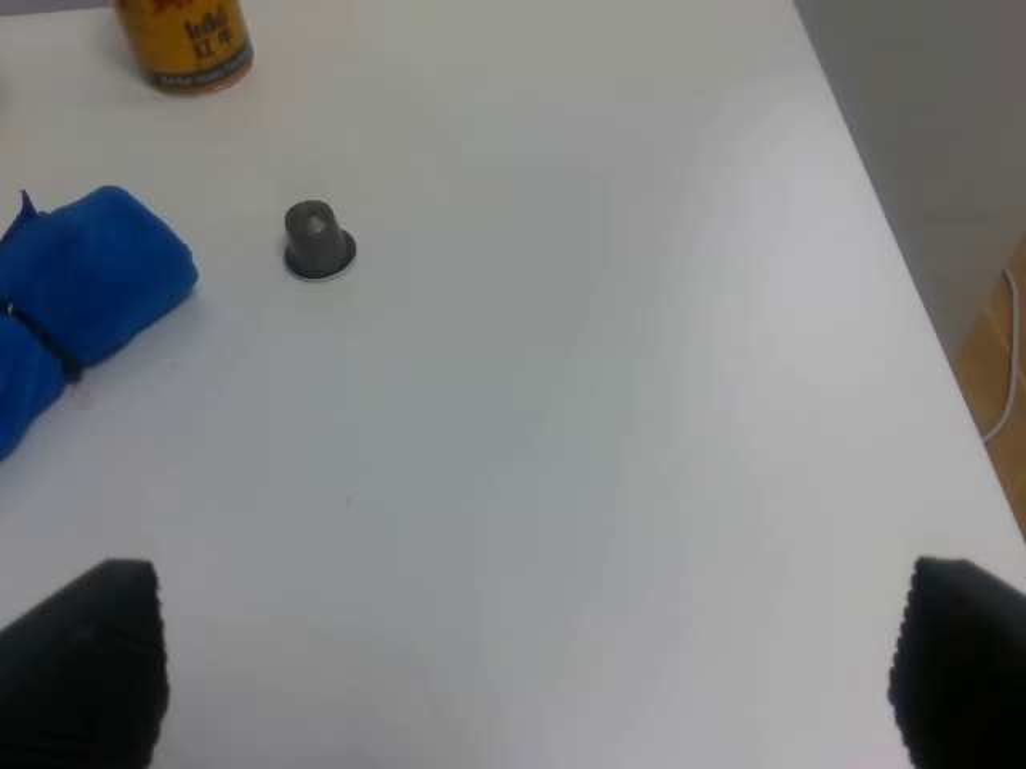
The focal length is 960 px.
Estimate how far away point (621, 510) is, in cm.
38.3
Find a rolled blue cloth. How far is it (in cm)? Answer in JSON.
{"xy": [72, 306], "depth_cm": 41.7}
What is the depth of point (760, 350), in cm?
42.8
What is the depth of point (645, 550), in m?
0.37
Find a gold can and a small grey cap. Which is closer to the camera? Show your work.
Gold can: pixel (185, 42), depth: about 52.6 cm
Small grey cap: pixel (316, 242), depth: about 45.9 cm
Comparison: 45.9 < 52.6
Answer: small grey cap
